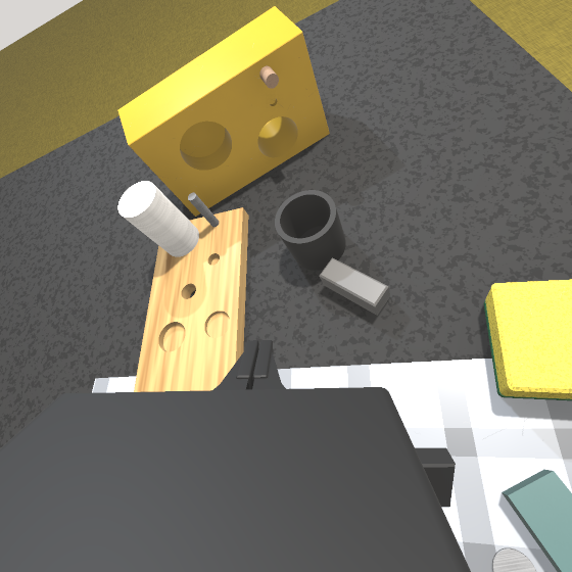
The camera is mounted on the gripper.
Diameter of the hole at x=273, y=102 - 0.7 cm
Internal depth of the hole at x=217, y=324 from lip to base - 0.4 cm
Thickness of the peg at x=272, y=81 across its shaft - 1.1 cm
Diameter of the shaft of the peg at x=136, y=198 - 3.7 cm
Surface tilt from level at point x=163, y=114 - 1 degree
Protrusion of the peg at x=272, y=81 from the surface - 1.4 cm
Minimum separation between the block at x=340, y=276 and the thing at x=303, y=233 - 0.5 cm
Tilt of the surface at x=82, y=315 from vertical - 90 degrees
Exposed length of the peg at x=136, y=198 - 6.6 cm
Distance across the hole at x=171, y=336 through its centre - 2.7 cm
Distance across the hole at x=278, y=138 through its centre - 4.2 cm
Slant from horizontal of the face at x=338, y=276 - 1 degree
